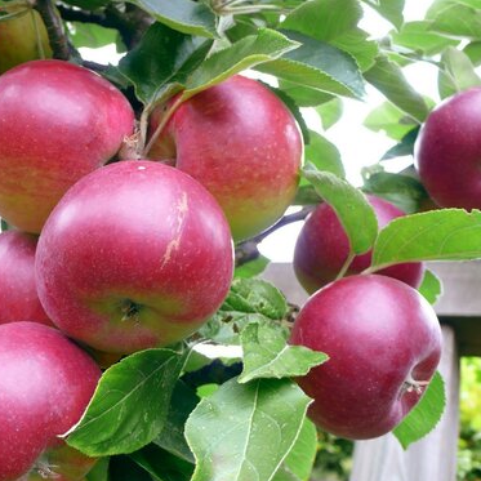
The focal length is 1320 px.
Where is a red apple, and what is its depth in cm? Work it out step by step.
Position in the image: (134, 257)
Edges: (47, 311), (219, 208)
Size in the image = √((219 - 47)² + (311 - 208)²) = 200 px
True size ≈ 7.4 cm
Depth = focal length · true size / size in the image = 1320 · 7.4 / 200 = 48.8 cm
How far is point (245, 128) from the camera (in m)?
0.525
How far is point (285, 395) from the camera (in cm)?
49.1
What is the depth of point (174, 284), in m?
0.479
